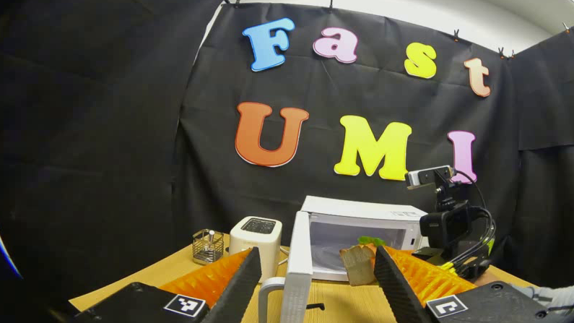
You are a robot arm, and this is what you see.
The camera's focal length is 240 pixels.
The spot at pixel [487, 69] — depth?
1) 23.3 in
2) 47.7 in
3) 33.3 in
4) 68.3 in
3) 33.3 in
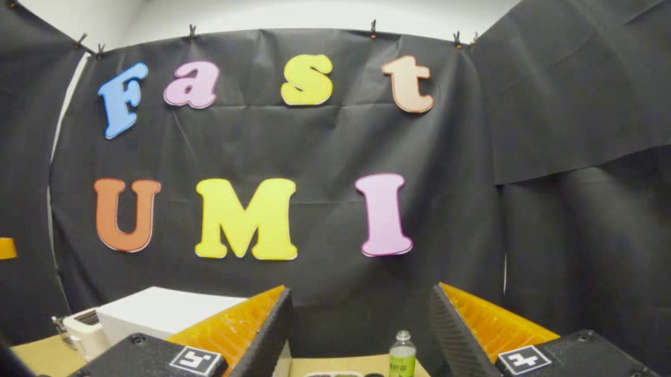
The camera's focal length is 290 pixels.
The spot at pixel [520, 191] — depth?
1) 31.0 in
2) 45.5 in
1) 31.0 in
